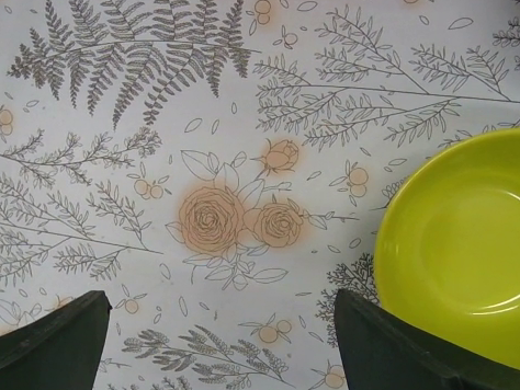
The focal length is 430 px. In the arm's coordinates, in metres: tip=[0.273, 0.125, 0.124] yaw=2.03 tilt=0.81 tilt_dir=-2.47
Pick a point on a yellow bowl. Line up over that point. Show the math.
Yellow bowl: pixel (476, 248)
Where the gripper would land: (262, 260)
Error right in the picture ≈ 0.114 m
Error up in the picture ≈ 0.011 m
Picture right, in the arm's axes = (cos(yaw), sin(yaw)) = (cos(2.03), sin(2.03)) = (-0.443, 0.896)
Picture up, in the arm's axes = (-sin(yaw), cos(yaw)) = (-0.896, -0.443)
Move = error right × picture right + error up × picture up = 0.114 × (-0.443, 0.896) + 0.011 × (-0.896, -0.443) = (-0.060, 0.097) m
Goal = tip + move = (0.273, 0.125) + (-0.060, 0.097) = (0.213, 0.222) m
Length of the move = √((-0.060)² + 0.097²) = 0.114 m
Lined up to begin with (within 0.02 m)? 0.114 ≥ 0.02, so no
